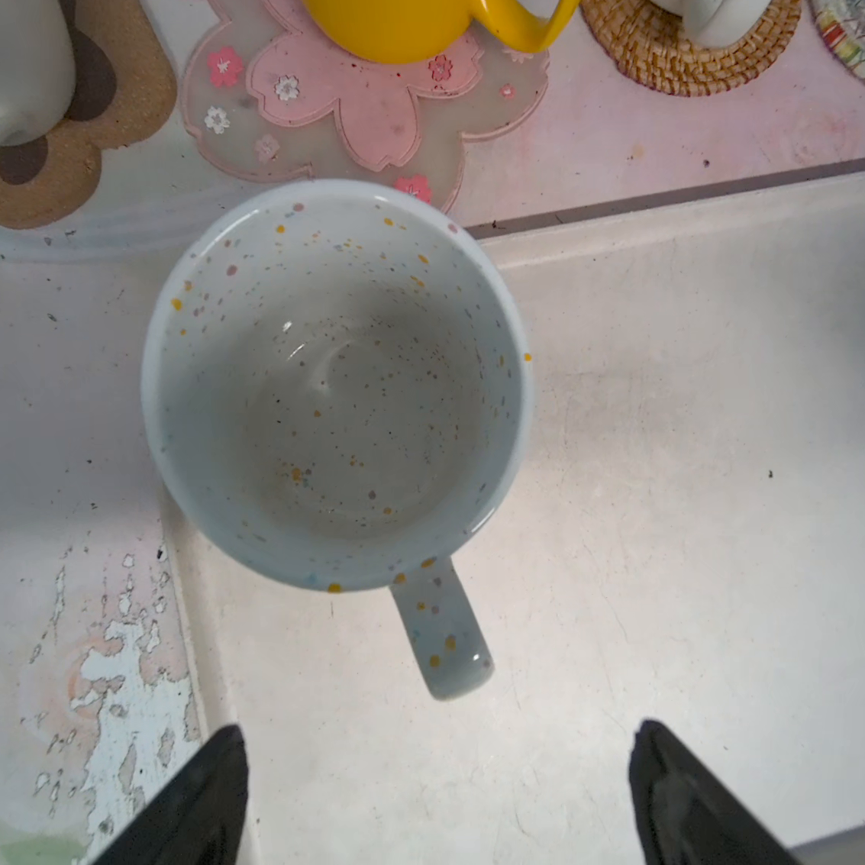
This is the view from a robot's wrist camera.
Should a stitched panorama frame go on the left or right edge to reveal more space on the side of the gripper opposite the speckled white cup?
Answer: right
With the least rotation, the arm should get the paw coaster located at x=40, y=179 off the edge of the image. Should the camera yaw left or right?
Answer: right
